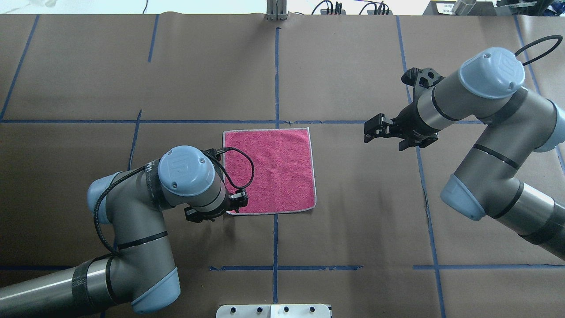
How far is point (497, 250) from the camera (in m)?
0.777
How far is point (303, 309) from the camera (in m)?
0.711
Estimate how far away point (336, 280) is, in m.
0.745
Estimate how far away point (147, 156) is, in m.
0.856
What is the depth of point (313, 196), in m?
0.816
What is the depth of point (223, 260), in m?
0.762
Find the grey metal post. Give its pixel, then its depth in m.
(276, 10), 0.992 m
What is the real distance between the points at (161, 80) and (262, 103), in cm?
32.1
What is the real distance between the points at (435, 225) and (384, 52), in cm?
55.2
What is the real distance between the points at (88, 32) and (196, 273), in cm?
84.3
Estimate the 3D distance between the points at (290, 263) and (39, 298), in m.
0.488
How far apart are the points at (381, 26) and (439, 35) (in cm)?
19.2
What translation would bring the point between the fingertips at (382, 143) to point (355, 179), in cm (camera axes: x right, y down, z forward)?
-4.0, 9.2, 10.3
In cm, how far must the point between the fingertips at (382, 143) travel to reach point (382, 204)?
17.9
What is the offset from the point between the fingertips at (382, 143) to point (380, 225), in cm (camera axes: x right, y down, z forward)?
1.4, 20.7, 5.9
